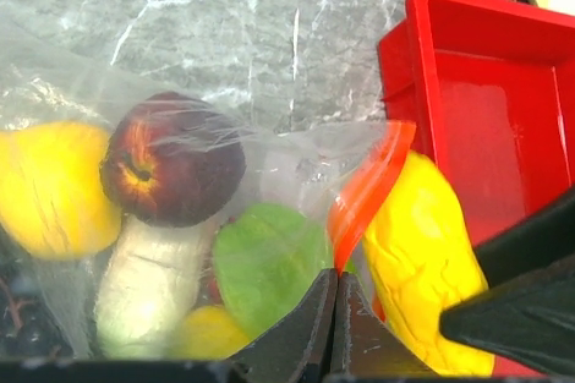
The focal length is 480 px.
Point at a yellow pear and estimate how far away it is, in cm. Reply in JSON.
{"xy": [34, 174], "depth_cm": 24.6}
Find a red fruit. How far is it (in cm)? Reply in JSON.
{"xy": [173, 167], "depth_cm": 26.8}
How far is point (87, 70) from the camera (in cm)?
30.1
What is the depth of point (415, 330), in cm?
20.6
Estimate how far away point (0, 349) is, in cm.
25.8
